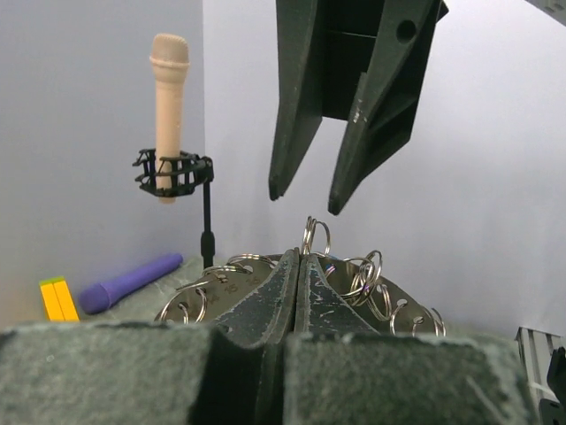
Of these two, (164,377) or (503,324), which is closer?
(164,377)

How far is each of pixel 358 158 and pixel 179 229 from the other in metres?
0.768

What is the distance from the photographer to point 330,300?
9.4 cm

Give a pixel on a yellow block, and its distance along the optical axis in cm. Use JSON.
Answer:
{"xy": [58, 300], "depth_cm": 58.5}

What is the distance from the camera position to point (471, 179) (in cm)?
64.1

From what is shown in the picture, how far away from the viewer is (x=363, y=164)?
17.5cm

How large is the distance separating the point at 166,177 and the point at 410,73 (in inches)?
17.26

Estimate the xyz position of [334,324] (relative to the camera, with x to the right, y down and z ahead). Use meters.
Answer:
(0.011, 0.024, 0.079)

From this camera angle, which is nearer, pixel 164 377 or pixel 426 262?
pixel 164 377

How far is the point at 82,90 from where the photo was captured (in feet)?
2.048

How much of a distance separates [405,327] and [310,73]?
0.121 m

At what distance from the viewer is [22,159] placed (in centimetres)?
56.9

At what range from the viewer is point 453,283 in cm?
70.3

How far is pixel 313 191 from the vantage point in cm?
79.6

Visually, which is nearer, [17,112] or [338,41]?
[338,41]

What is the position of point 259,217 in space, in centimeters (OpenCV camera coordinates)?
(-5.0, 1.1, 87.8)

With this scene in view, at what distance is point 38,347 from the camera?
0.035 metres

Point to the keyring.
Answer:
(203, 306)

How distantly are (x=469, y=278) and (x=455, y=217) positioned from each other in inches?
4.78
